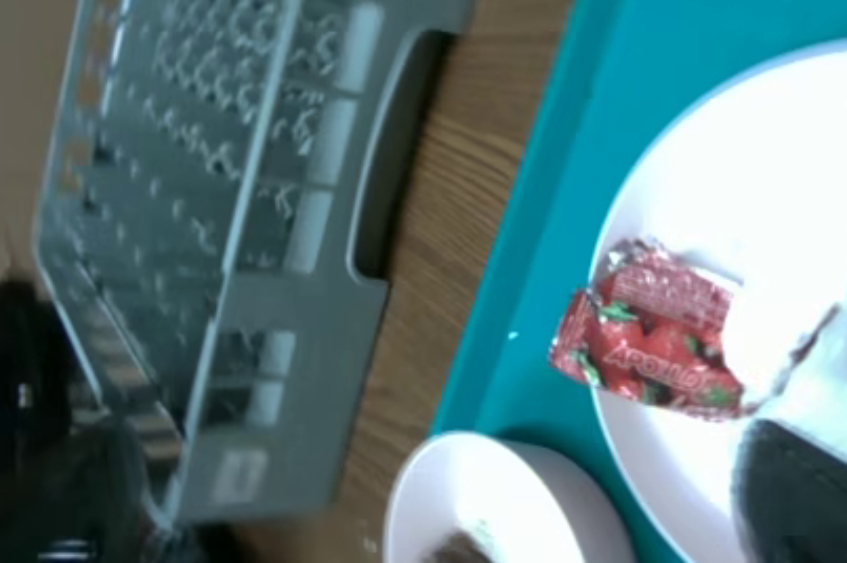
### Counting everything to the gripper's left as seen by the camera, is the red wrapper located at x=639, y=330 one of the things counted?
no

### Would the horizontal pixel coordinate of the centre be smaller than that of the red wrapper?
yes

